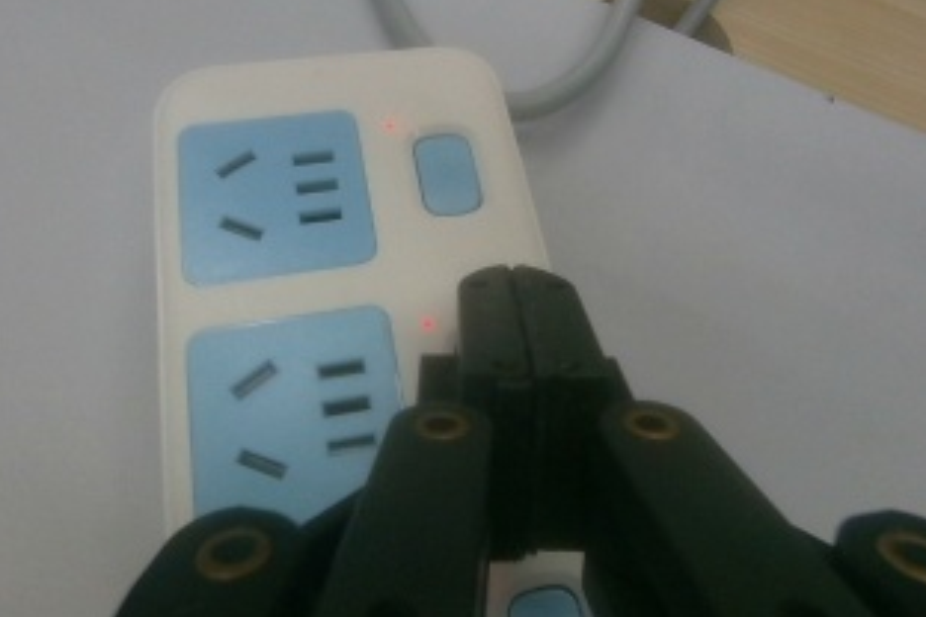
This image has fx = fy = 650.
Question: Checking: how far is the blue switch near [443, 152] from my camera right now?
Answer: Depth: 0.128 m.

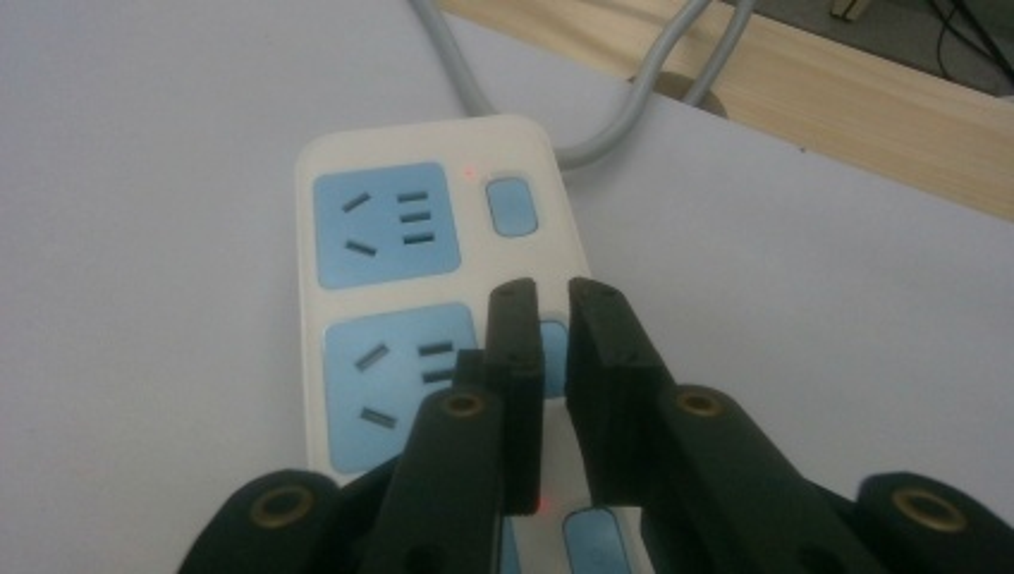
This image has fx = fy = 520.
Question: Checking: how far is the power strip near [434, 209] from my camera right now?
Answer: Depth: 0.135 m.

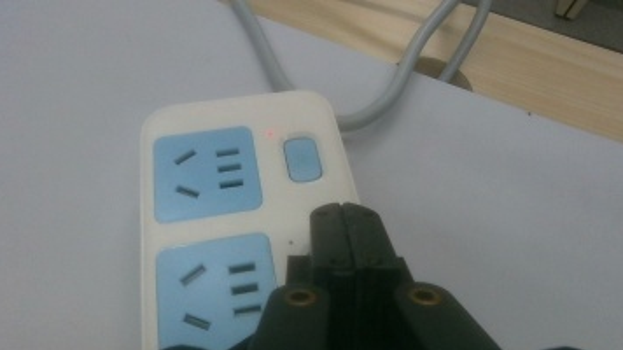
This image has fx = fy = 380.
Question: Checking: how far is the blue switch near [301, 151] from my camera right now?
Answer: Depth: 0.133 m.

